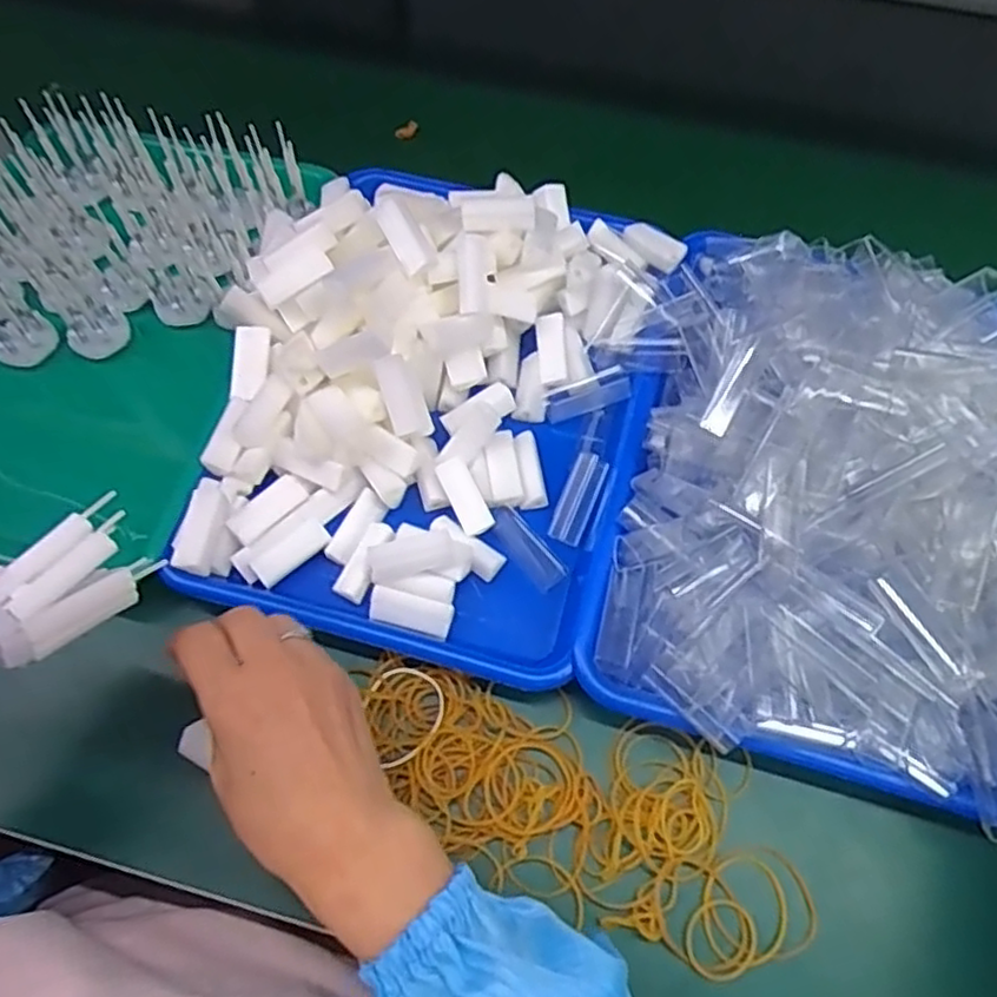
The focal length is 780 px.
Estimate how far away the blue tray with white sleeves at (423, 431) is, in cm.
46.4
